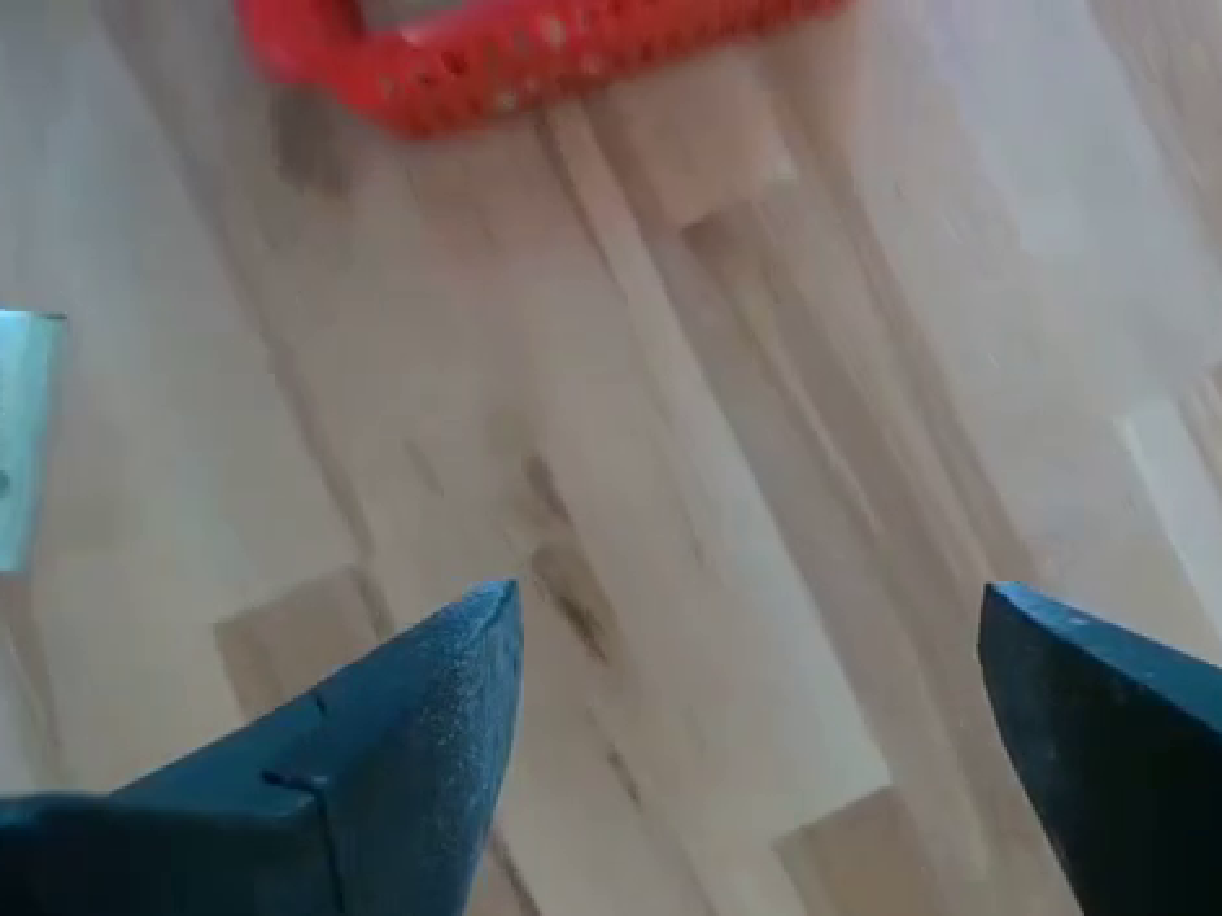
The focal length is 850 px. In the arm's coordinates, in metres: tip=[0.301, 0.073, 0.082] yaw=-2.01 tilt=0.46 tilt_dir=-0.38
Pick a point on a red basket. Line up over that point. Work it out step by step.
Red basket: at (494, 55)
Where the gripper would land: (737, 587)
Error right in the image ≈ -0.051 m
Error up in the image ≈ 0.108 m
Image right, in the arm's axes = (cos(yaw), sin(yaw)) = (cos(-2.01), sin(-2.01)) = (-0.425, -0.905)
Image up, in the arm's axes = (-sin(yaw), cos(yaw)) = (0.905, -0.425)
Move = error right * image right + error up * image up = -0.051 * (-0.425, -0.905) + 0.108 * (0.905, -0.425) = (0.119, 0.000) m
Target = tip + move = (0.301, 0.073) + (0.119, 0.000) = (0.420, 0.073) m
Distance to move = sqrt(0.119^2 + 0.000^2) = 0.119 m
Lined up before moving (within 0.02 m)? 0.119 >= 0.02, so no
